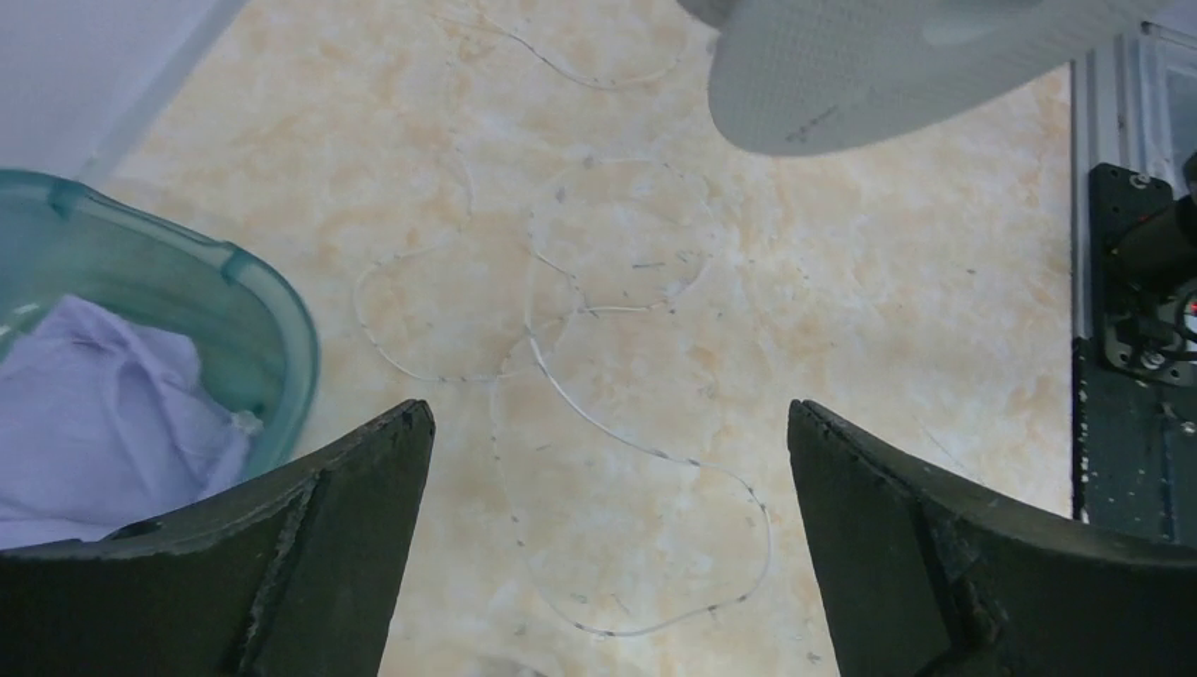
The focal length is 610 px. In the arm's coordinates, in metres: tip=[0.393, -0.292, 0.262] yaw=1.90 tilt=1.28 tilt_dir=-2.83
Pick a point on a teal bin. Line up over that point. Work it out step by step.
Teal bin: at (89, 247)
Where the gripper would land: (589, 527)
Offset right in the picture ≈ -0.282 m
Offset up in the picture ≈ 0.137 m
Picture right, in the arm's axes = (cos(yaw), sin(yaw)) = (cos(1.90), sin(1.90)) = (-0.323, 0.946)
Picture up, in the arm's axes = (-sin(yaw), cos(yaw)) = (-0.946, -0.323)
Move = offset right * picture right + offset up * picture up = -0.282 * (-0.323, 0.946) + 0.137 * (-0.946, -0.323) = (-0.039, -0.311) m
Goal = tip + move = (0.393, -0.292) + (-0.039, -0.311) = (0.354, -0.603) m
Distance to move = sqrt((-0.039)^2 + (-0.311)^2) = 0.313 m
Lined up before the move (within 0.02 m)? 0.313 >= 0.02, so no
